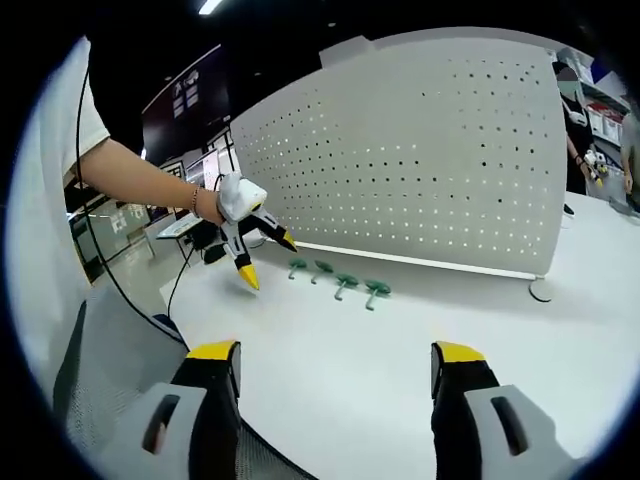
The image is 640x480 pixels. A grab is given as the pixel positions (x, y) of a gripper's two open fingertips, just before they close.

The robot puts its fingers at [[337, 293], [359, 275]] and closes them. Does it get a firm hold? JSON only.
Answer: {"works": true}

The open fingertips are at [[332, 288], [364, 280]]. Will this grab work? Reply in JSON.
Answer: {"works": false, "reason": "slips"}

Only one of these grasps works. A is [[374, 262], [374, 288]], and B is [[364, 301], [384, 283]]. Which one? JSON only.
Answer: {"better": "B", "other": "finger_hits_object"}

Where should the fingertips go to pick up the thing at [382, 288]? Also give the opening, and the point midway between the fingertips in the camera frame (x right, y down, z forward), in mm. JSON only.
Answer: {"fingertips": [[363, 294], [392, 285]], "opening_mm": 48, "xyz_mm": [72, 69, 319]}

